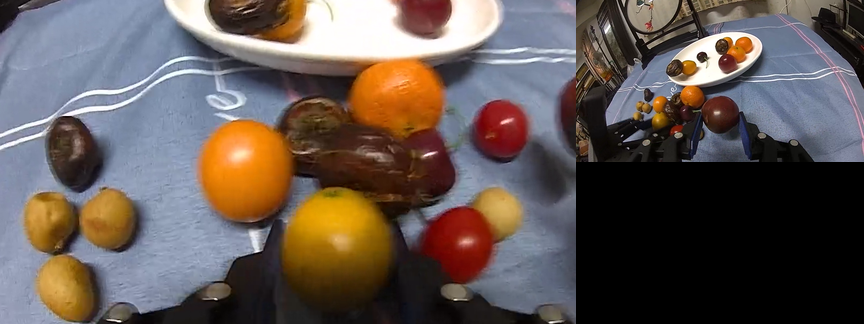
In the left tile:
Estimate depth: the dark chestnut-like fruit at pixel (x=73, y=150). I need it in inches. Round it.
5 inches.
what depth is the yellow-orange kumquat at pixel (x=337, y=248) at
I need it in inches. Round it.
4 inches.
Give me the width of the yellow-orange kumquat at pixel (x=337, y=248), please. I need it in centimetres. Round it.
4 centimetres.
